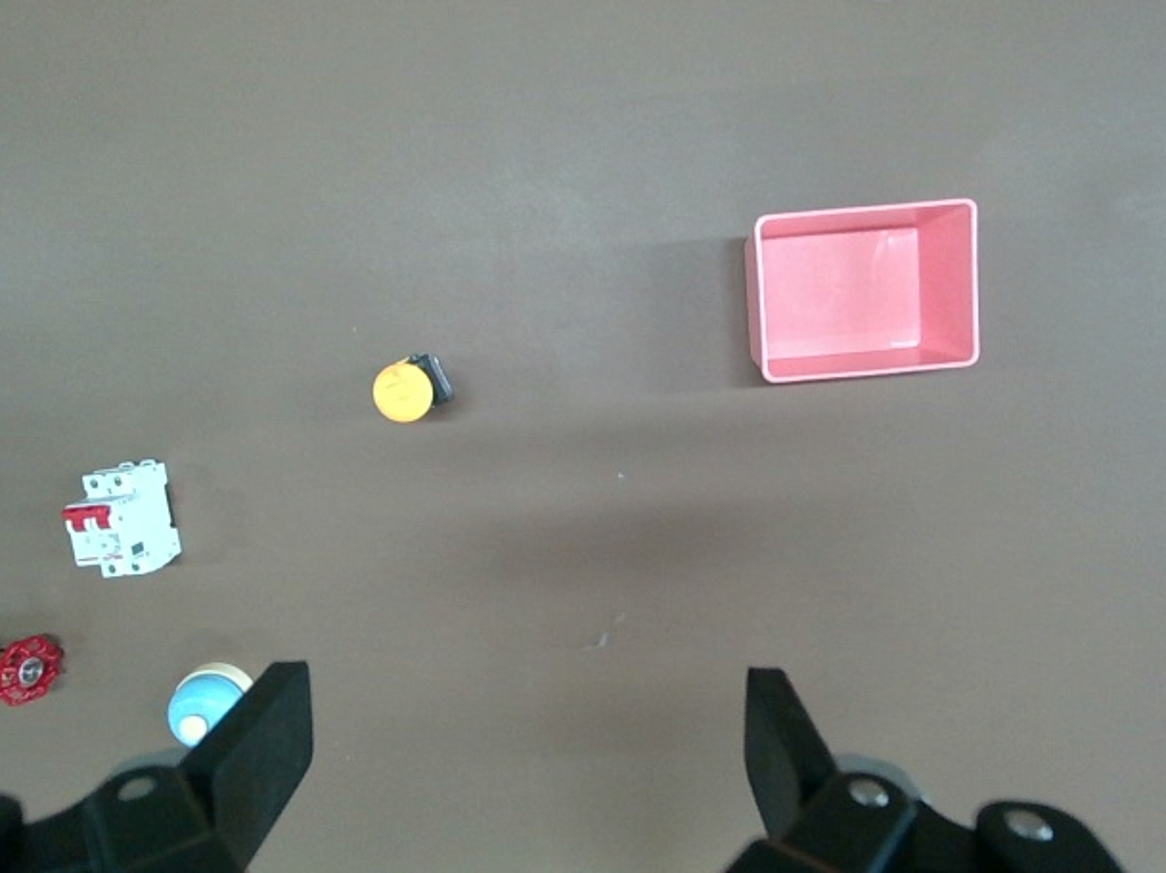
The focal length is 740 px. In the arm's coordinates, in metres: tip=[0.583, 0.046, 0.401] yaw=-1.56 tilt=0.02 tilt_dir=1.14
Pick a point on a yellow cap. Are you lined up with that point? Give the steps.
Yellow cap: pixel (403, 393)
Spot straight below the gripper: (575, 437)
Gap right in the image ≈ -0.110 m
Gap up in the image ≈ 0.041 m
Image right, in the arm's axes = (cos(yaw), sin(yaw)) = (cos(-1.56), sin(-1.56)) = (0.011, -1.000)
Image up, in the arm's axes = (-sin(yaw), cos(yaw)) = (1.000, 0.011)
Move = gap right * image right + gap up * image up = -0.110 * (0.011, -1.000) + 0.041 * (1.000, 0.011) = (0.040, 0.110) m
Target = tip + move = (0.583, 0.046) + (0.040, 0.110) = (0.623, 0.156) m
Distance to move = sqrt(0.040^2 + 0.110^2) = 0.117 m
Lined up (within 0.02 m)? 0.117 >= 0.02, so no
